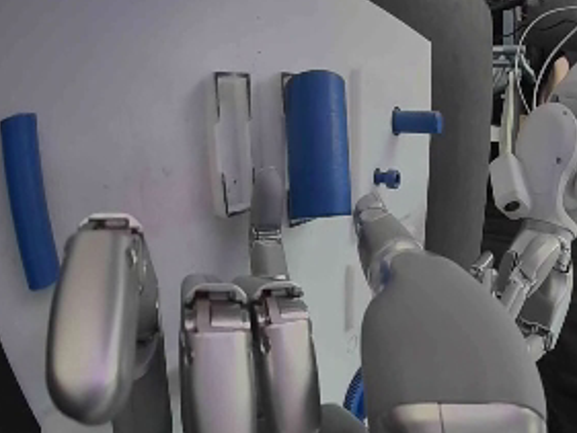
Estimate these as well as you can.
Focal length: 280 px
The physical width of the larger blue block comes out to 29 mm.
